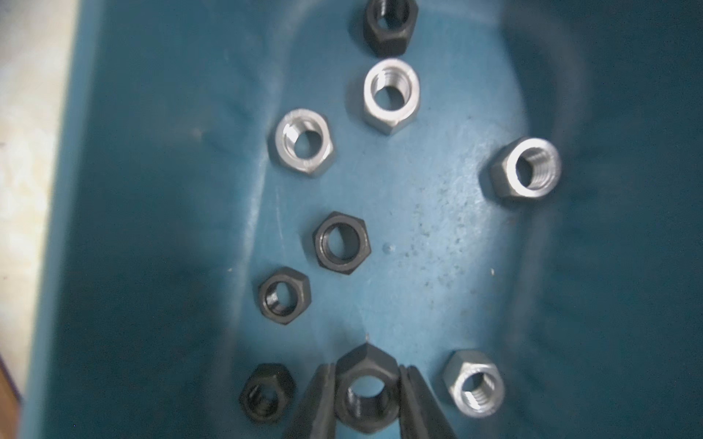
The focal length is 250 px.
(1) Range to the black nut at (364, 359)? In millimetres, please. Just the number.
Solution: 85
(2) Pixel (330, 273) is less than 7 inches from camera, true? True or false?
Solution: true
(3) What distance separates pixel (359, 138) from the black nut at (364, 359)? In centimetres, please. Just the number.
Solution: 8.7
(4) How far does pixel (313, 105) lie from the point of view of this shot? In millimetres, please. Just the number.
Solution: 113
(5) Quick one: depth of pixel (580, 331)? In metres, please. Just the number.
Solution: 0.095
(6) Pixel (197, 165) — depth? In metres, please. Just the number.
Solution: 0.082
